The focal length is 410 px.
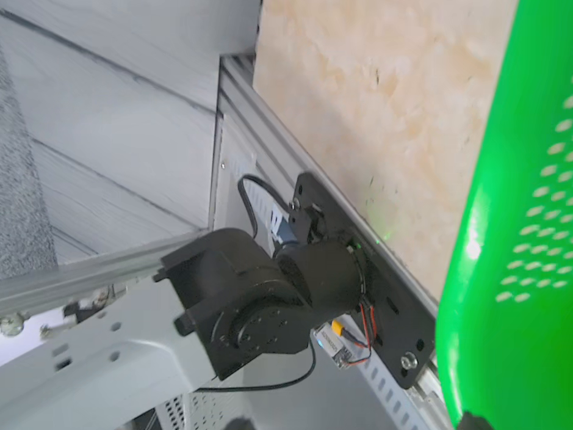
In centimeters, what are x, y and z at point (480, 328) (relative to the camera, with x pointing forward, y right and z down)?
(14.5, 7.2, 3.9)

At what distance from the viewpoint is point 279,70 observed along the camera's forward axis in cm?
41.3

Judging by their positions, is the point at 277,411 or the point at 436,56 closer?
the point at 436,56

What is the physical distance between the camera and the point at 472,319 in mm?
141

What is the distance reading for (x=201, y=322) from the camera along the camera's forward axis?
0.866ft

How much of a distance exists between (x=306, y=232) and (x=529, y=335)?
25.3 centimetres

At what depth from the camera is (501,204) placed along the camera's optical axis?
0.119 meters

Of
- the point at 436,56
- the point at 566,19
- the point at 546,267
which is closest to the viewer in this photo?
the point at 566,19

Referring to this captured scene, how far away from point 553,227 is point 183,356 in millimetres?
215

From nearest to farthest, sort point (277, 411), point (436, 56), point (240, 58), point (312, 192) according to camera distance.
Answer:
point (436, 56) < point (312, 192) < point (240, 58) < point (277, 411)

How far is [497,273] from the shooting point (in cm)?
13.4

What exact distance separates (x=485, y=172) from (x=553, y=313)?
0.086 meters

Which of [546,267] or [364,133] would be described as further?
[364,133]

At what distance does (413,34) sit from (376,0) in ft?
0.141

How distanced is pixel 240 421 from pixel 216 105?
19.94 inches

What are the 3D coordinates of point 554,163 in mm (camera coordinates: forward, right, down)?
(118, 86, -15)

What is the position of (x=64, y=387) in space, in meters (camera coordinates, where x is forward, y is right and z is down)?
(0.250, -0.114, 0.084)

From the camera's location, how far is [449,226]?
10.45 inches

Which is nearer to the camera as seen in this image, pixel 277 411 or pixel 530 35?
pixel 530 35

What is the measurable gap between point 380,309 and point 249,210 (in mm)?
224

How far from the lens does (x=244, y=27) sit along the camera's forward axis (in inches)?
19.21

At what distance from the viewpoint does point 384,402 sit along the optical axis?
14.34 inches

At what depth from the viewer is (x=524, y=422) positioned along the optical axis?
0.157 meters
